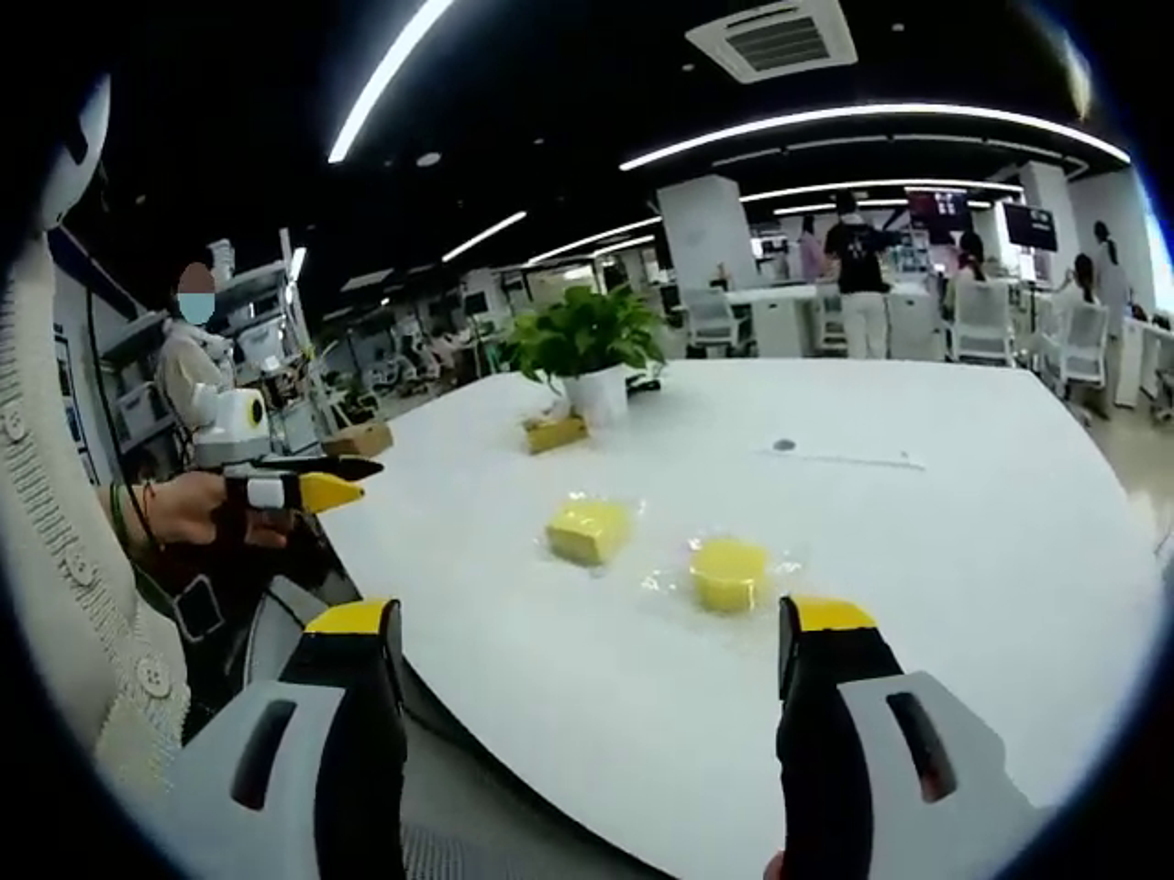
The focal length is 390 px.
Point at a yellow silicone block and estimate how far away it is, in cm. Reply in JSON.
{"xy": [589, 530], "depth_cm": 45.6}
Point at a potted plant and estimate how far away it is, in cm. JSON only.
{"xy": [580, 340], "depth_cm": 76.8}
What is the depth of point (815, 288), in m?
2.64
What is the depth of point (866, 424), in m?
0.58
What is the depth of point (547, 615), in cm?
39.0
